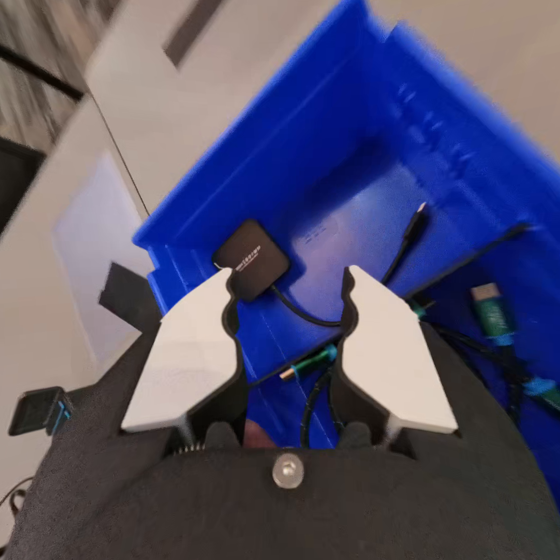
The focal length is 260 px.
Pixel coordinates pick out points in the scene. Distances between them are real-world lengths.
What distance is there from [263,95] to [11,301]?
0.717 m

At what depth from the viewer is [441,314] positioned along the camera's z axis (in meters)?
0.191

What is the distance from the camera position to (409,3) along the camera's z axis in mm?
220

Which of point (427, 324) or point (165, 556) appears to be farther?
point (427, 324)

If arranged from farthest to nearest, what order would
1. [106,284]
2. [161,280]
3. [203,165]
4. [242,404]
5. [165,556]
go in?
1. [106,284]
2. [161,280]
3. [203,165]
4. [242,404]
5. [165,556]

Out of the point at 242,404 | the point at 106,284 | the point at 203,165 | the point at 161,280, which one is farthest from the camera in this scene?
the point at 106,284

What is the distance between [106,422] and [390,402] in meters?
0.068

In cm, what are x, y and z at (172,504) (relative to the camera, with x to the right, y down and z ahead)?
(-1.8, 3.9, 4.4)

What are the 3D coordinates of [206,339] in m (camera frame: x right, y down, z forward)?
(-0.023, 0.019, 0.083)

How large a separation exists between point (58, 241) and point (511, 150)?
2.068 ft

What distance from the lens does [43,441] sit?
49.5 cm

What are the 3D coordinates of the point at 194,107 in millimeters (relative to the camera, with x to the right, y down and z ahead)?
(-105, -211, 333)

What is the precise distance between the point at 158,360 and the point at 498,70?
28.4cm

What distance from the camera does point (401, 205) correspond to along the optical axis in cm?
21.0

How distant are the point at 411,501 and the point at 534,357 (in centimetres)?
18.9

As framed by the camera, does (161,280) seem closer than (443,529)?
No

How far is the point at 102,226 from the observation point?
43.0 cm

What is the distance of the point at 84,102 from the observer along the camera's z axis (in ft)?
1.526

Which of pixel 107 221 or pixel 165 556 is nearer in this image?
pixel 165 556

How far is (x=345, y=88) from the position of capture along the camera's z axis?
178mm

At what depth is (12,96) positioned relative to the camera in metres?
2.282

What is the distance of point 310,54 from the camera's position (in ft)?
0.500

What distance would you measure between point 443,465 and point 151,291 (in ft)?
1.262
